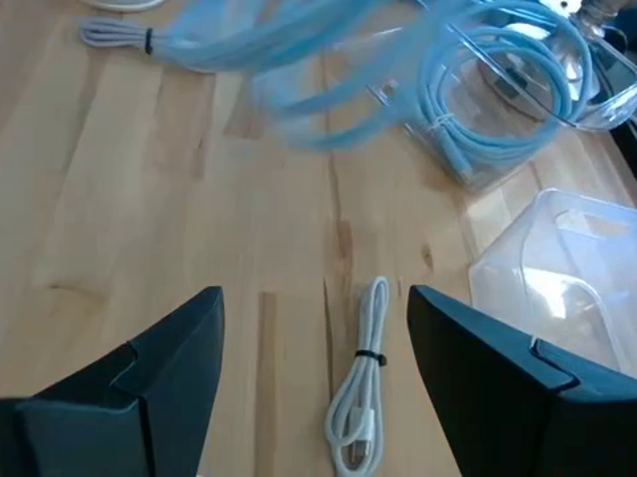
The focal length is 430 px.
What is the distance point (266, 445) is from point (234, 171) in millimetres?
186

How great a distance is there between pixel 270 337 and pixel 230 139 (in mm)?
158

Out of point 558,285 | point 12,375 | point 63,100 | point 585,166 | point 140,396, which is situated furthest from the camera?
point 585,166

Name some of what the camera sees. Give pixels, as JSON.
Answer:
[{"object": "white cable", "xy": [361, 384]}]

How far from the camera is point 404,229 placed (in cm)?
34.0

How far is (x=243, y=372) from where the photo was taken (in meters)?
0.244

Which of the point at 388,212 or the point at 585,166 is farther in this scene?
the point at 585,166

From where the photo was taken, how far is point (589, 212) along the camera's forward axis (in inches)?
11.98

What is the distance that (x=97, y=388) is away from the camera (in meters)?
0.057

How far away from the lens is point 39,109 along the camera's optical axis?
0.288 metres

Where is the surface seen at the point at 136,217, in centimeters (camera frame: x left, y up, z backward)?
(11.8, 1.3, -27.1)

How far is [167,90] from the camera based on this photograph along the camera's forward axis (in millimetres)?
335

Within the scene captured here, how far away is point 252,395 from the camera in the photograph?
240 mm

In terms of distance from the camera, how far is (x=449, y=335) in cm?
9.2

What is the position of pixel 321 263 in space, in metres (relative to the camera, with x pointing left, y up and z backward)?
(-0.002, -0.017, -0.299)

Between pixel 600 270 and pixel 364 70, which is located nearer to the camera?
pixel 600 270

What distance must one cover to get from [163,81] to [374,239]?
21.0 centimetres

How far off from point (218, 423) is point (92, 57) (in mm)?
292
